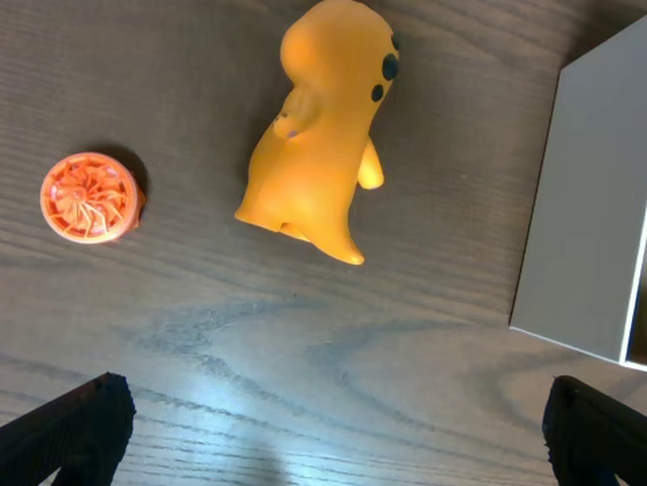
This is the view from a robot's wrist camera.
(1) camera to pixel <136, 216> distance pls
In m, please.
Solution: 0.263 m
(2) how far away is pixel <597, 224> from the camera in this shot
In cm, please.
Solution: 22.8 cm
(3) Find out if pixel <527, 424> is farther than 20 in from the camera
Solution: no
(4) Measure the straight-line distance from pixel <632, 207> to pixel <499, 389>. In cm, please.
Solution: 15.2 cm
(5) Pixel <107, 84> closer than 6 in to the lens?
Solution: no
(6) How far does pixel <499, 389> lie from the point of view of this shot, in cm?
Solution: 29.8 cm
